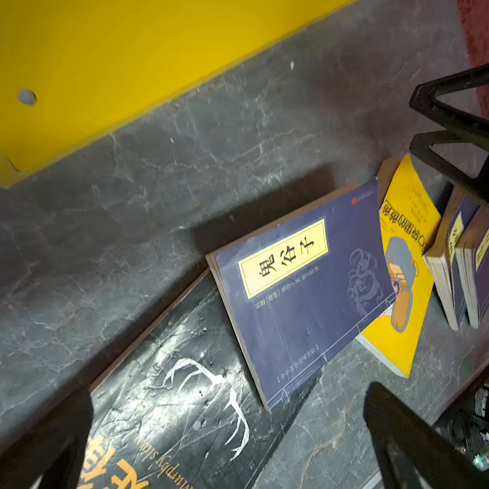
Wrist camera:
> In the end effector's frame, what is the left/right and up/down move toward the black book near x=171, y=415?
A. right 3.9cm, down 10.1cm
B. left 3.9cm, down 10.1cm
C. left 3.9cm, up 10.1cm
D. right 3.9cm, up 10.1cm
B.
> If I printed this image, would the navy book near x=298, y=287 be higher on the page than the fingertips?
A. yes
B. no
A.
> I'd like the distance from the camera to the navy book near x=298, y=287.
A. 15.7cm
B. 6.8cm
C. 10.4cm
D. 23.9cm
D.
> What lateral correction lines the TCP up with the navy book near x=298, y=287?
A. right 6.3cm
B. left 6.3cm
A.
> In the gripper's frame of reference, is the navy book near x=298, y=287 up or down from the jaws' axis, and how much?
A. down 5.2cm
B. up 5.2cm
A.
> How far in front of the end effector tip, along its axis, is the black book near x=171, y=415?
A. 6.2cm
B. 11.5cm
A.
